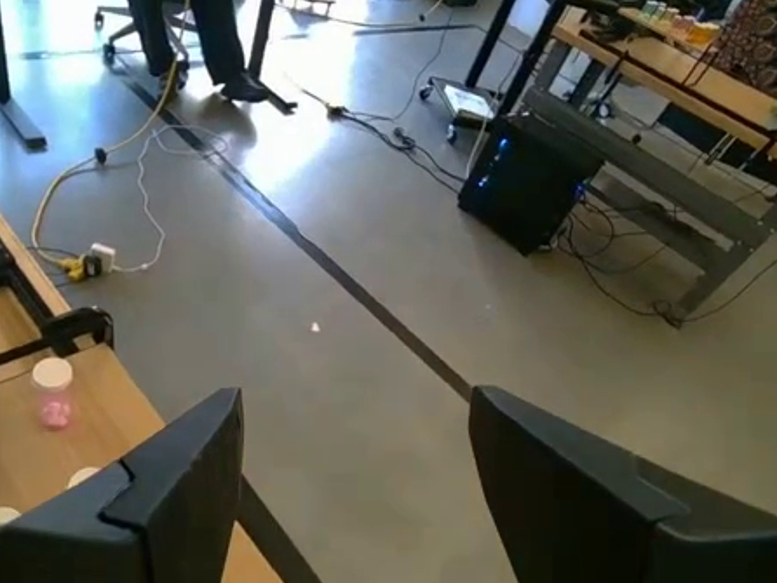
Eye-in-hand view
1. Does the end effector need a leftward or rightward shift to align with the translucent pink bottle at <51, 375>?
left
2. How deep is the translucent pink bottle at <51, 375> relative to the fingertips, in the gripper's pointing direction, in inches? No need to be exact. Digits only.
11
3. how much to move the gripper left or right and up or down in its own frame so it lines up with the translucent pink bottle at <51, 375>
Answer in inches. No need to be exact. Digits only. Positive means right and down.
-8, 5
